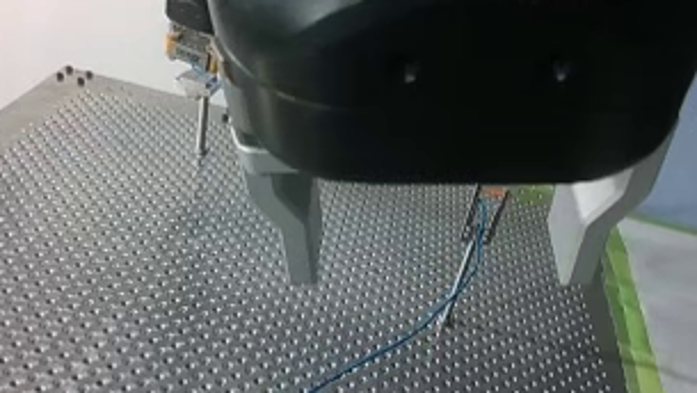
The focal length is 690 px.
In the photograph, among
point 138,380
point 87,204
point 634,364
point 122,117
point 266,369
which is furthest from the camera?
point 122,117

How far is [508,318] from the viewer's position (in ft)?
2.48

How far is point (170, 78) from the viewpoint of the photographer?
5.145 ft

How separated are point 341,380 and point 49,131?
0.53 meters

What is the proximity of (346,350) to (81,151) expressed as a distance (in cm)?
44.1

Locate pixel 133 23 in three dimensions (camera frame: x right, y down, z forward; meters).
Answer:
(-0.448, -0.359, 1.514)

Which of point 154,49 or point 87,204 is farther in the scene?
point 154,49

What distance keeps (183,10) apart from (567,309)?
0.54 metres

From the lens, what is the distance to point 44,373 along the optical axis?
1.855 feet

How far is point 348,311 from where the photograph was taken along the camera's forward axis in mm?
712

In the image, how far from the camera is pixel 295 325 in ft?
2.22

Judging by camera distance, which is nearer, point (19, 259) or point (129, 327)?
point (129, 327)

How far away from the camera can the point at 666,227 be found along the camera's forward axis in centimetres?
105.4

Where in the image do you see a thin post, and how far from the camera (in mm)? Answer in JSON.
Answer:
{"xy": [469, 252], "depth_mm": 687}

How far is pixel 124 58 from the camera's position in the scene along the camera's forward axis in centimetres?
155.7

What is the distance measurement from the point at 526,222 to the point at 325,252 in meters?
0.32

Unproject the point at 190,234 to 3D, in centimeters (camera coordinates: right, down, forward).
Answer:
(-17.3, 4.2, 77.5)

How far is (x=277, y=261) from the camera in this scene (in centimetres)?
76.0
